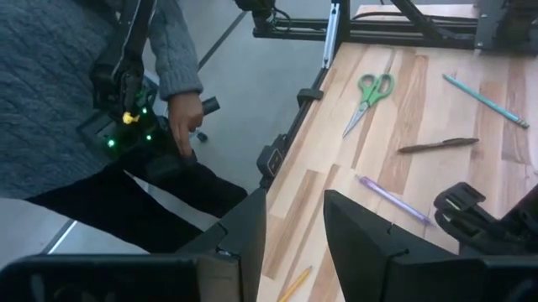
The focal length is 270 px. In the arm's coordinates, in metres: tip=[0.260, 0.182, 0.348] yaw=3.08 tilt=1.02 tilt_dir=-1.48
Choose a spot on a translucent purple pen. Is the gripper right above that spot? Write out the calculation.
Translucent purple pen: pixel (365, 180)
Spot straight below the gripper: below the image
Offset right in the image ≈ 0.082 m
Offset up in the image ≈ 0.204 m
Image right, in the arm's axes = (cos(yaw), sin(yaw)) = (cos(3.08), sin(3.08)) = (-0.998, 0.062)
Image up, in the arm's axes = (-sin(yaw), cos(yaw)) = (-0.062, -0.998)
Move = offset right × image right + offset up × image up = 0.082 × (-0.998, 0.062) + 0.204 × (-0.062, -0.998) = (-0.094, -0.199) m
Goal = tip + move = (0.260, 0.182) + (-0.094, -0.199) = (0.166, -0.017) m
Length of the move = √((-0.094)² + (-0.199)²) = 0.220 m
Lined up (within 0.02 m)? 0.220 ≥ 0.02, so no
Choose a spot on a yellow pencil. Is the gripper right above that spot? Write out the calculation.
Yellow pencil: pixel (305, 273)
Spot straight below the gripper: below the image
Offset right in the image ≈ -0.038 m
Offset up in the image ≈ 0.053 m
Image right, in the arm's axes = (cos(yaw), sin(yaw)) = (cos(3.08), sin(3.08)) = (-0.998, 0.062)
Image up, in the arm's axes = (-sin(yaw), cos(yaw)) = (-0.062, -0.998)
Move = offset right × image right + offset up × image up = -0.038 × (-0.998, 0.062) + 0.053 × (-0.062, -0.998) = (0.035, -0.055) m
Goal = tip + move = (0.260, 0.182) + (0.035, -0.055) = (0.295, 0.127) m
Length of the move = √(0.035² + (-0.055)²) = 0.065 m
Lined up (within 0.02 m)? 0.065 ≥ 0.02, so no
